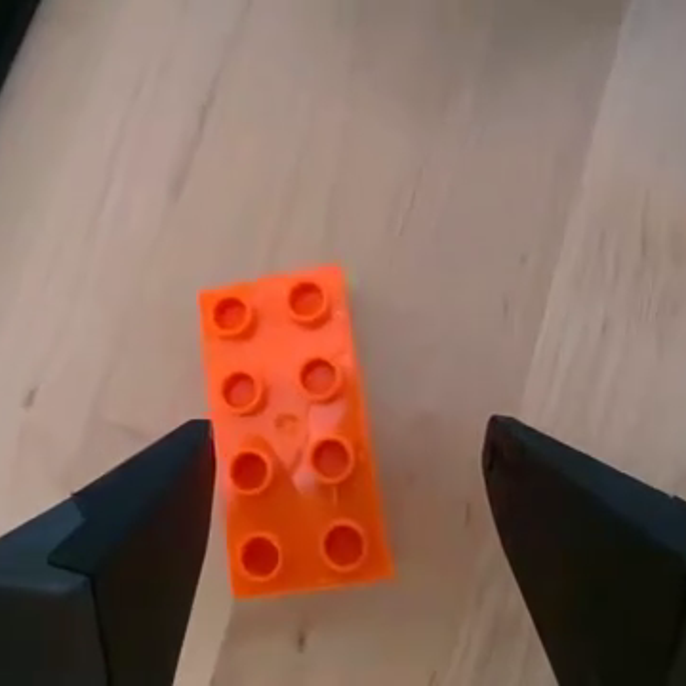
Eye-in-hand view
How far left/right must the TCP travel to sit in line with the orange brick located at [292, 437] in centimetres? left: 1.0 cm
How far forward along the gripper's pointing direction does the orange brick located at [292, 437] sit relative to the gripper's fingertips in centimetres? 0.9 cm
